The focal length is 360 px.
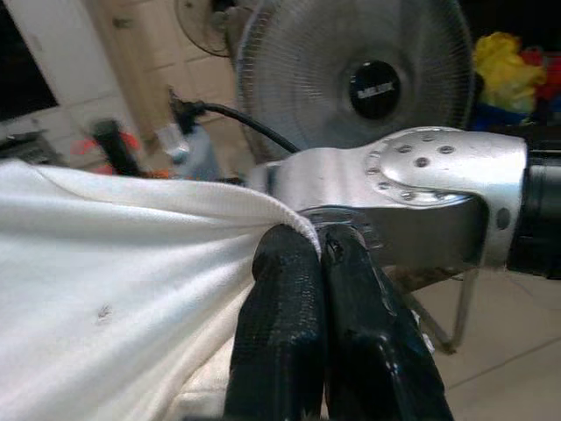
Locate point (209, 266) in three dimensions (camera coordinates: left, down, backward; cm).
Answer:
(2.3, 1.8, -11.1)

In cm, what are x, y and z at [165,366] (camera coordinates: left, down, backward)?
(3.4, 4.6, -10.4)

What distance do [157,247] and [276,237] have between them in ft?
0.167

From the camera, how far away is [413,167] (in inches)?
5.95

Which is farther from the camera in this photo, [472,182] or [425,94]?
[425,94]

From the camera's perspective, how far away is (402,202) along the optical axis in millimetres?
142

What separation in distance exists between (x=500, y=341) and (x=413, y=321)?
105.5cm

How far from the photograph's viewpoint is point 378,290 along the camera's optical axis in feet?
0.215

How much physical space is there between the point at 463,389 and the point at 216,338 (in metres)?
0.957

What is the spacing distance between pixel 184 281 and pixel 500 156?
5.35 inches

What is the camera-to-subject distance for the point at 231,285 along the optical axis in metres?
0.109

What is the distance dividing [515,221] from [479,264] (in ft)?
0.084

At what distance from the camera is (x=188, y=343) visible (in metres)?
0.105

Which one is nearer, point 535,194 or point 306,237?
point 306,237

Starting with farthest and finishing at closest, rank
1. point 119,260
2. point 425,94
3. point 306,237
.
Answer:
point 425,94 > point 119,260 > point 306,237

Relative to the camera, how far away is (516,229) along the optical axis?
5.84 inches

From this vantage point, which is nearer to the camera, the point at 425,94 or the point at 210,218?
the point at 210,218

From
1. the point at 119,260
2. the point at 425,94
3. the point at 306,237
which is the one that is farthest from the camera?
the point at 425,94

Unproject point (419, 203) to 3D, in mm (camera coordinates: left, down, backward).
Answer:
(-55, -3, -144)

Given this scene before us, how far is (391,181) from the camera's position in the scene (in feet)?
0.489

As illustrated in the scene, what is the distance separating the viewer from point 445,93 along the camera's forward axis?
55.5 cm

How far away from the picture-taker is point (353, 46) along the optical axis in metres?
0.539

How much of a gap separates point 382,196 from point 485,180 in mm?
43
